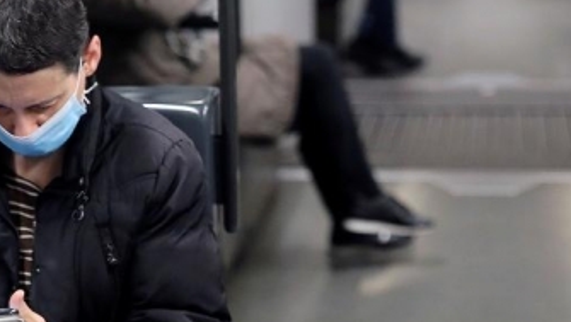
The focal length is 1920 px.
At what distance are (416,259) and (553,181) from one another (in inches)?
46.2

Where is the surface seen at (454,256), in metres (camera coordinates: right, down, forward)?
(0.52, 0.30, 5.92)

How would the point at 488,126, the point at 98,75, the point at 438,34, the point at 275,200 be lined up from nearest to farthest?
the point at 98,75, the point at 275,200, the point at 488,126, the point at 438,34

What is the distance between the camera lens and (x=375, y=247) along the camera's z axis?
19.6ft

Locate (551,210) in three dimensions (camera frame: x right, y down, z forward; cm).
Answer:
(90, 17, 649)

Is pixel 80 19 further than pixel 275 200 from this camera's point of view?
No

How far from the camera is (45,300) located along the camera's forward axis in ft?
8.75

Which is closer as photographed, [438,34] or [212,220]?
[212,220]

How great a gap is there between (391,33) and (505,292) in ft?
13.7

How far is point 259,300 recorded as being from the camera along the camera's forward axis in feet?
17.9

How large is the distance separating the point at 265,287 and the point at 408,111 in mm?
2924

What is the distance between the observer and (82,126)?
2.66 metres

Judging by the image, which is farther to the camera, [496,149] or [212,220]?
[496,149]

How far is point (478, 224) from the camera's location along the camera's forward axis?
634cm

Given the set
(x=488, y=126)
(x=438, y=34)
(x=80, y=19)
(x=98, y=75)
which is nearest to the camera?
(x=80, y=19)

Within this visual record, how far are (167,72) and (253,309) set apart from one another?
2.34ft

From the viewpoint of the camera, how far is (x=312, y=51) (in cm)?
578

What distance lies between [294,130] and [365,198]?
308mm

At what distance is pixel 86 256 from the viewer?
267cm

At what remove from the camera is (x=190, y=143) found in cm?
279

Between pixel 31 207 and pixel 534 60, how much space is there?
7.33 m

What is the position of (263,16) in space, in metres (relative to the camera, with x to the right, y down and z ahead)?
(-0.08, -0.51, 6.74)

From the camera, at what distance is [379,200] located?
592 centimetres
